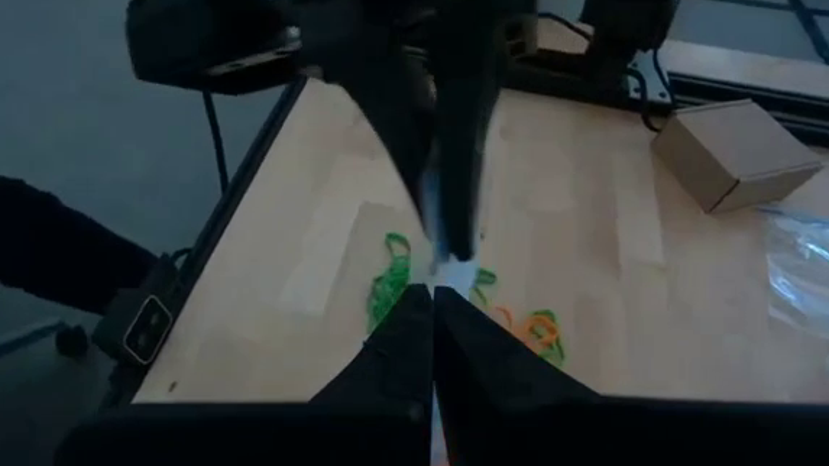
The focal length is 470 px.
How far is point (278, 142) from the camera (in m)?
0.529
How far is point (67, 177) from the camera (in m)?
1.392
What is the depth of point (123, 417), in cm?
3.6
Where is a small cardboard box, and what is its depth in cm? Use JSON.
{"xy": [738, 161], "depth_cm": 46.4}
